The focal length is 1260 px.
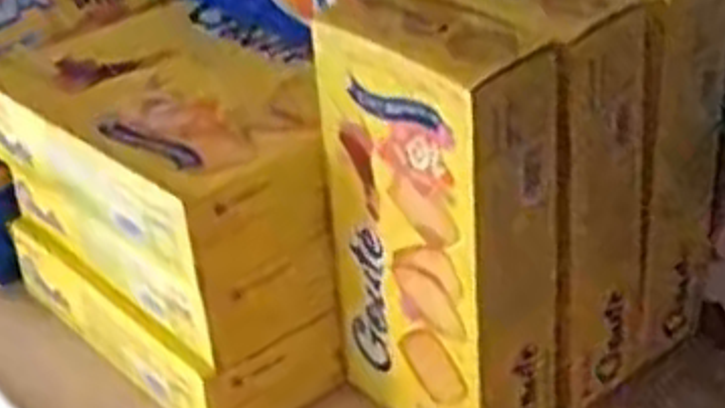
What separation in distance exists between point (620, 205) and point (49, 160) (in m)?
0.311

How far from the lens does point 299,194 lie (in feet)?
2.152

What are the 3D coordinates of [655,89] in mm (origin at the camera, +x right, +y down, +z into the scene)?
(146, -57, 620)

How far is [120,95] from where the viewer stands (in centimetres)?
74.7

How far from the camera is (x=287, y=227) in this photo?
66.0 cm

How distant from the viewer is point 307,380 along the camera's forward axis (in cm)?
70.4

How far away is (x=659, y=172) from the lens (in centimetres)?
64.7

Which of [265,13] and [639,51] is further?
[265,13]

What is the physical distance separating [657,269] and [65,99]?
0.365 meters

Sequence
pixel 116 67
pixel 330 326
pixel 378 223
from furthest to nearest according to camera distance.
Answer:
pixel 116 67, pixel 330 326, pixel 378 223

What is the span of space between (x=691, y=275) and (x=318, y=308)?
21.1 centimetres

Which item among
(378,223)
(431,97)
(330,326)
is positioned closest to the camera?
(431,97)

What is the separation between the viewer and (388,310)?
65.2 cm

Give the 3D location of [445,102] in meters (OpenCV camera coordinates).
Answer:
(0.036, -0.045, 0.550)

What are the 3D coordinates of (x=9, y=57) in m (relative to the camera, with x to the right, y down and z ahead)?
(-0.218, -0.090, 0.798)

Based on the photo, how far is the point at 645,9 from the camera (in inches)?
23.09

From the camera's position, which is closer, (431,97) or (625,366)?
(431,97)

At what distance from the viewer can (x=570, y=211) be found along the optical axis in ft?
1.990

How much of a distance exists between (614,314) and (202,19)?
0.334 m

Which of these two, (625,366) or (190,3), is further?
(190,3)

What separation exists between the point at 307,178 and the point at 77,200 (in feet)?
0.455

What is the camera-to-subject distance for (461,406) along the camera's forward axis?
0.636 m

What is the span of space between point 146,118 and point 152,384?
0.488 ft
